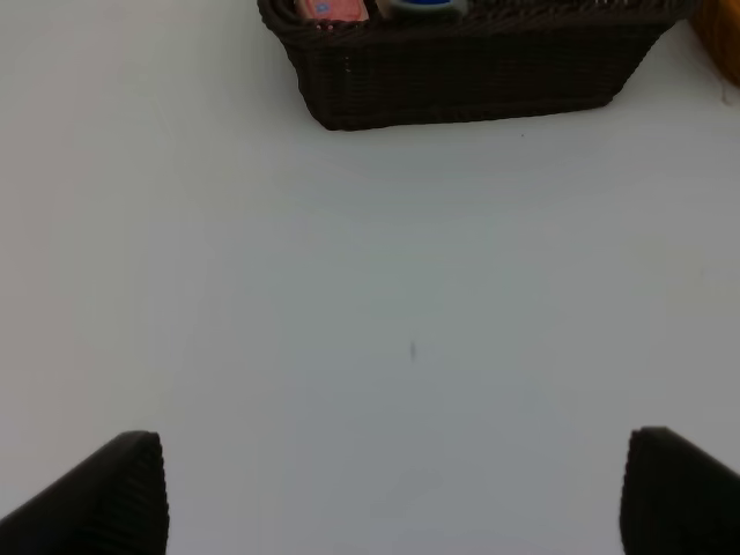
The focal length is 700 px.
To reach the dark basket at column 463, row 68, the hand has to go right.
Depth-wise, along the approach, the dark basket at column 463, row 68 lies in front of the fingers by 39.2 centimetres.
